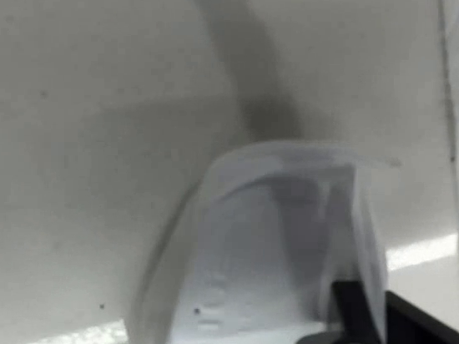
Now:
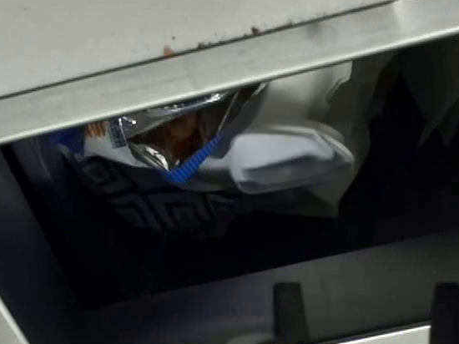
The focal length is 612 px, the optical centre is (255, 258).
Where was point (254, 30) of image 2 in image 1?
out of view
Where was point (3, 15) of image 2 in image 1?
out of view
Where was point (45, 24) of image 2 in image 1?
out of view
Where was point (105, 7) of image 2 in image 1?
out of view
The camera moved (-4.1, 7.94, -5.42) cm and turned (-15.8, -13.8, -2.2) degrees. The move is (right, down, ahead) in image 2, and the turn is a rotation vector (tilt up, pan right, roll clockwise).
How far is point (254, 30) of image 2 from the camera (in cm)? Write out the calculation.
Match in image 1: out of view, so can't triangulate
Depth by eye ≈ 23.1 cm
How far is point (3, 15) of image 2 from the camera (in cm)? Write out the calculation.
Match in image 1: out of view, so can't triangulate
Depth by eye ≈ 22.1 cm
